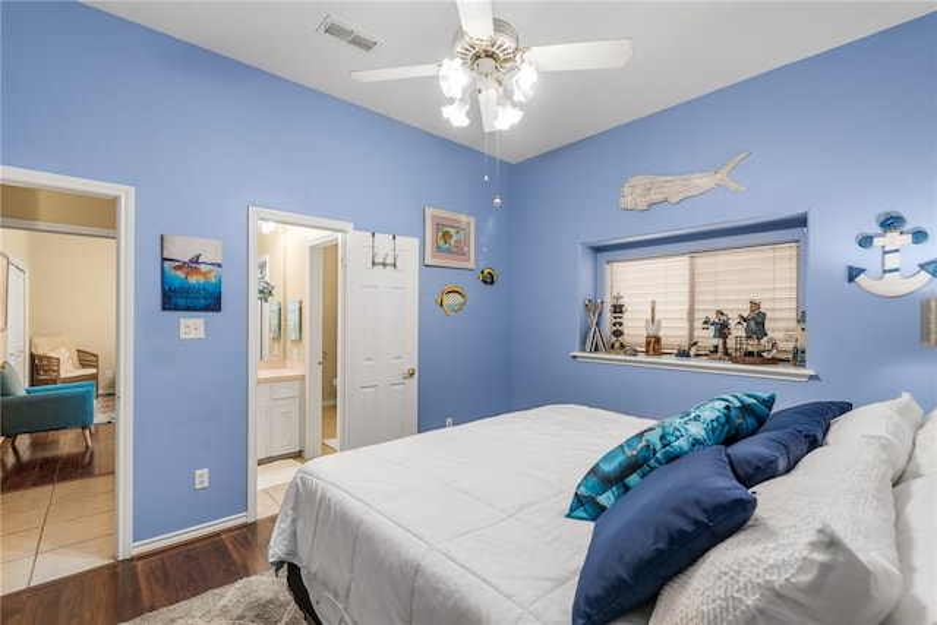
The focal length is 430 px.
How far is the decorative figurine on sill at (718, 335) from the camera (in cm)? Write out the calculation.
Endpoints: (720, 309), (720, 355)
Real span ≈ 35.7 cm
Span in the image = 355 - 309 = 46 px
Distance from the camera = focal length * real span / span in the image = 430 * 35.7 / 46 = 333.7 cm
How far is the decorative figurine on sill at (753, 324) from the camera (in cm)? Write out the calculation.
Endpoints: (751, 299), (754, 355)
Real span ≈ 40.3 cm
Span in the image = sqrt((754 - 751)^2 + (355 - 299)^2) = 56 px
Distance from the camera = focal length * real span / span in the image = 430 * 40.3 / 56 = 309.4 cm
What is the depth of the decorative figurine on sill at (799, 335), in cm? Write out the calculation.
Endpoints: (800, 310), (798, 366)
Real span ≈ 36.9 cm
Span in the image = sqrt((800 - 798)^2 + (366 - 310)^2) = 56 px
Distance from the camera = focal length * real span / span in the image = 430 * 36.9 / 56 = 283.3 cm
